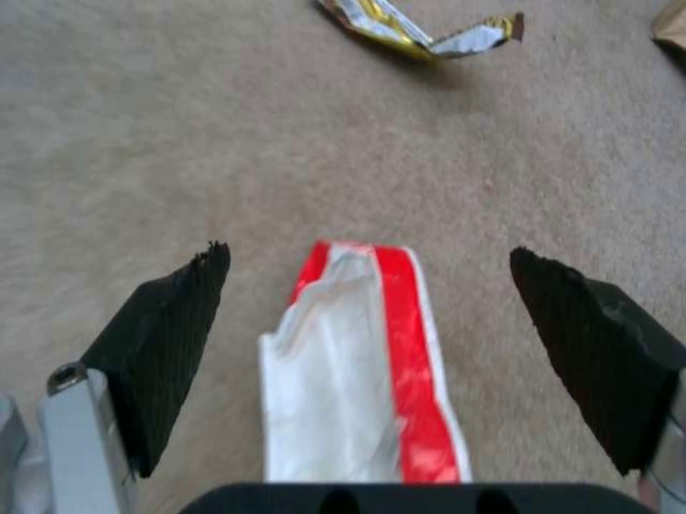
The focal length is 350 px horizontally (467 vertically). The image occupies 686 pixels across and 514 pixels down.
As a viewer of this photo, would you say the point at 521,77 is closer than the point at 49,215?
No

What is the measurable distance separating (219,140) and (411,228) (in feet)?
0.502

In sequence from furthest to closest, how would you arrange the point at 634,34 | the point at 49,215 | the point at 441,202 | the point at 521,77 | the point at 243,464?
the point at 634,34 → the point at 521,77 → the point at 441,202 → the point at 49,215 → the point at 243,464

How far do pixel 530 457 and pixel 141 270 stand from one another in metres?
0.255

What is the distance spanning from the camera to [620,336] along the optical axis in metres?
0.081

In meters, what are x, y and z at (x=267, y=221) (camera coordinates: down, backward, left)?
(-0.020, -0.241, 0.053)

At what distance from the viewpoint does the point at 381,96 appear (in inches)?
12.53

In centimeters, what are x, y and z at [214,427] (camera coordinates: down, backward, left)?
(6.7, -18.4, 6.9)

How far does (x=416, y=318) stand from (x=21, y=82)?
0.298 metres

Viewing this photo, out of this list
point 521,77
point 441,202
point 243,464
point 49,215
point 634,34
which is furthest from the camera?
point 634,34

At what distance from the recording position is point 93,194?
0.724 feet

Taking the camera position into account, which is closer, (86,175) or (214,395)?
(214,395)

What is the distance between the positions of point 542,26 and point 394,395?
1.471 ft

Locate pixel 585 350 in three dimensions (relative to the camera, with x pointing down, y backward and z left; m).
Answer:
(0.018, -0.092, -0.064)

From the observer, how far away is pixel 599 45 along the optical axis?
0.459m

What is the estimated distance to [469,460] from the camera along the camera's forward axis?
20.6 centimetres

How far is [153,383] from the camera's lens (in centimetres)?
7.9

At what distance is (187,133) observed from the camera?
255 mm

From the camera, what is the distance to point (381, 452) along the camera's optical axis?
0.173m

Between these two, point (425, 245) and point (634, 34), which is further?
point (634, 34)

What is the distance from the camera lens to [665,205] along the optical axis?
350 millimetres

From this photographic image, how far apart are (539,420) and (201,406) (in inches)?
8.27

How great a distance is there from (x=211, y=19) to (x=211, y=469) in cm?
28.5
